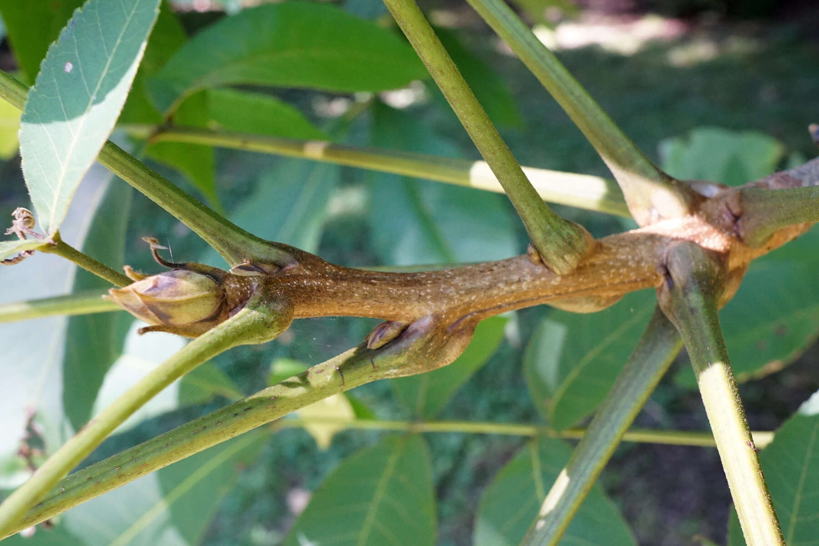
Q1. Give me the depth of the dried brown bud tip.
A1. 5.5 in

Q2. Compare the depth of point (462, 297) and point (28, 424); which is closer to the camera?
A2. point (462, 297)

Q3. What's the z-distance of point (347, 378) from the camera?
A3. 6.0 in

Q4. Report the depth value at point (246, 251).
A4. 6.0 in

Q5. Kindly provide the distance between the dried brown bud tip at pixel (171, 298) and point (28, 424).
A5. 3.3 in

